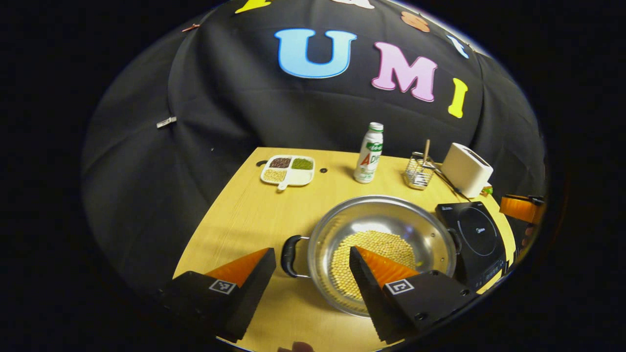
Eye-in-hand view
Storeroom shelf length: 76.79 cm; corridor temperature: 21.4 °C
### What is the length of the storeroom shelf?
The storeroom shelf is 76.79 cm long.

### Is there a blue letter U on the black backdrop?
Yes, there is.

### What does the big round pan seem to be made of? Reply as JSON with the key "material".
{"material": "metal"}

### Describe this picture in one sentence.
A two-fingered gripper with orange pads reaches over a wide metal pan on a wooden-looking table, with a bottle, a divided dish and other items behind it and colourful letters on a black cloth backdrop.

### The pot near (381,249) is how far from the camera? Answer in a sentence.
From the lens, the pot near (381,249) is about 27.0 cm away.

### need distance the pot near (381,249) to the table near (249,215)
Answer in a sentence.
Between the pot near (381,249) and the table near (249,215), the distance is 30.3 cm.

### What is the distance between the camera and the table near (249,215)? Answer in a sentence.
The distance between the lens and the table near (249,215) is 33.3 cm.

